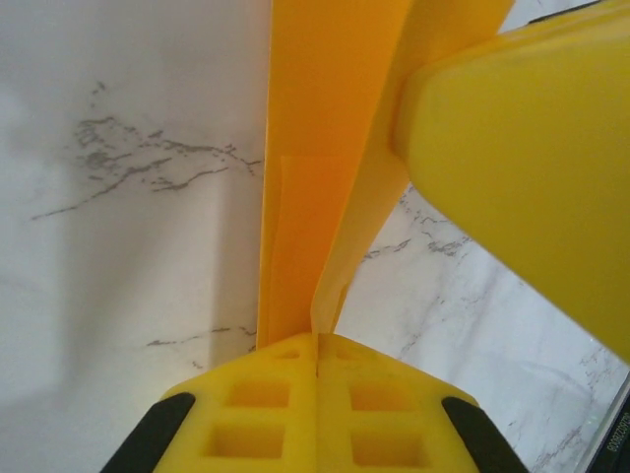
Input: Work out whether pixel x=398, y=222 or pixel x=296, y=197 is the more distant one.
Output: pixel x=398, y=222
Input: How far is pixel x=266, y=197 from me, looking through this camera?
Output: approximately 0.081 meters
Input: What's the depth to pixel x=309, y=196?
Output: approximately 0.086 meters
